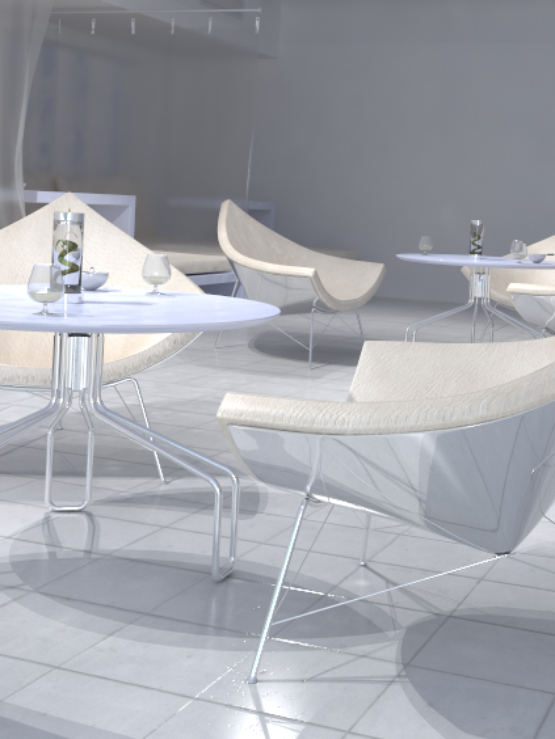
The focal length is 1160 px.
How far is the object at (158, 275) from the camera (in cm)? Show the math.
Edges: (155, 252), (155, 293)
Physical size ≈ 9.5 cm
Apparent size = 293 - 252 = 41 px
Depth = focal length · physical size / apparent size = 1160 · 9.5 / 41 = 268.8 cm
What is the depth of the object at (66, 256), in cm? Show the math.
Edges: (69, 211), (65, 299)
Physical size ≈ 18.3 cm
Apparent size = √((69 - 65)² + (299 - 211)²) = 88 px
Depth = focal length · physical size / apparent size = 1160 · 18.3 / 88 = 241.2 cm
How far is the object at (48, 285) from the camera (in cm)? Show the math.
Edges: (45, 263), (45, 314)
Physical size ≈ 9.4 cm
Apparent size = 314 - 263 = 51 px
Depth = focal length · physical size / apparent size = 1160 · 9.4 / 51 = 213.8 cm
